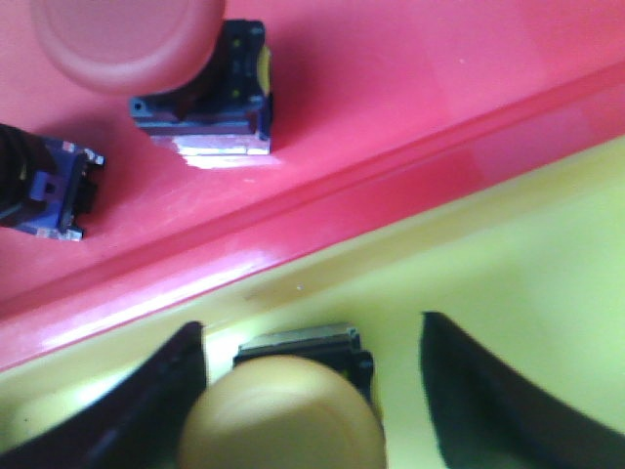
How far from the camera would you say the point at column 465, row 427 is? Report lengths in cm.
The camera is 9.1 cm from the point at column 465, row 427.

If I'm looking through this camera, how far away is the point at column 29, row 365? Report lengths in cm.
It's about 13.9 cm away.

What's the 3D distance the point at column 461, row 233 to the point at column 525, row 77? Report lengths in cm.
Roughly 5.7 cm in a straight line.

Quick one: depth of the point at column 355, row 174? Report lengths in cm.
Approximately 15.2 cm.

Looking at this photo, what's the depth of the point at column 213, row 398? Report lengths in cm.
About 8.9 cm.

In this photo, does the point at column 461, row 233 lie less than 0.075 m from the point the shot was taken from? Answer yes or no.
No

